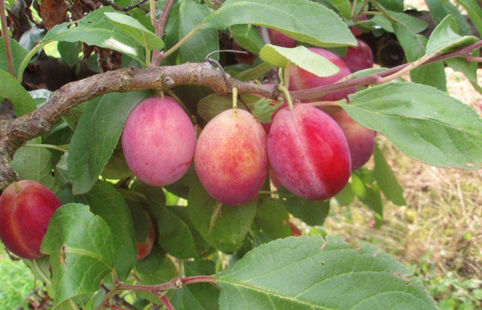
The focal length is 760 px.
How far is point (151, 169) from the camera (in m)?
0.37
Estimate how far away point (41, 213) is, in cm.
38.1
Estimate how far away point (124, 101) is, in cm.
39.0
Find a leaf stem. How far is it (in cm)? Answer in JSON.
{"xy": [47, 147], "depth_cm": 42.4}
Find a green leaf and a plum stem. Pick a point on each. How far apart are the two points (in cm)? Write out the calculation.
Green leaf: pixel (98, 137), depth: about 38.5 cm
Plum stem: pixel (235, 102), depth: about 36.4 cm
Offset across the image: about 7.2 cm
Depth offset = 38.5 - 36.4 = 2.1 cm
Straight-line distance = sqrt(offset across the image^2 + depth offset^2) = sqrt(7.2^2 + 2.1^2) = 7.5 cm
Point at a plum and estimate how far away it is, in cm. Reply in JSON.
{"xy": [309, 152], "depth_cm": 35.9}
